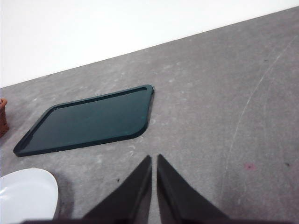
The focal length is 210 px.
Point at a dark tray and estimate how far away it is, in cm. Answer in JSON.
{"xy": [88, 120], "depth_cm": 41.2}
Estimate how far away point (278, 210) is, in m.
0.187
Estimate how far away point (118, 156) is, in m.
0.310
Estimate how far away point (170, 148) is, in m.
0.290
